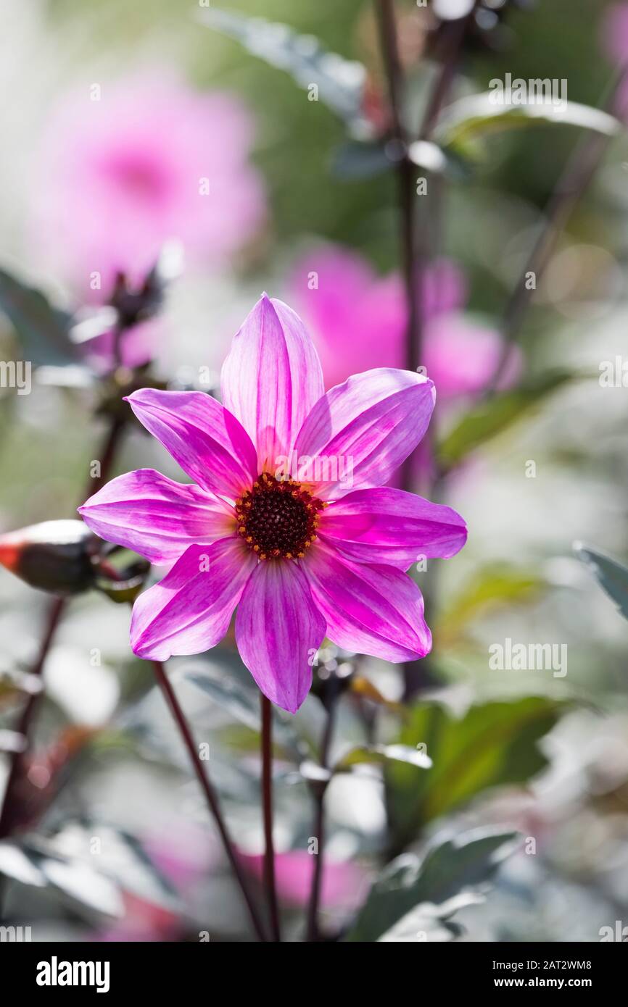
[request] closer one? the pink dahlia flower at [281, 513] / the green leaf at [512, 117]
[reply] the pink dahlia flower
[request] When you look at this picture and think about how far things are from the camera, which would you say is nearer, the point at [517, 739] or the flower disc florets?
[reply] the flower disc florets
[request] What's the distance from my viewpoint to the flower stem at [207, 792]?
[reply] 365 mm
[request] Estimate depth: the magenta petal at [271, 379].
[reply] 343 mm
[request] Say the depth of the point at [415, 387].
[reply] 339 mm
